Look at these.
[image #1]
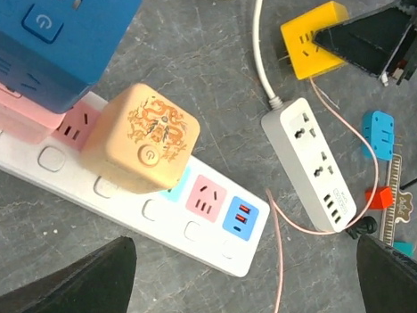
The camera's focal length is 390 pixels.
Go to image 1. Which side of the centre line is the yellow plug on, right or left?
Right.

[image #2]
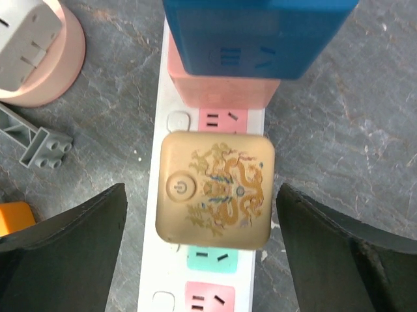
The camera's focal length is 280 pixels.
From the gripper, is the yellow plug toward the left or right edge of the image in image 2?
Left.

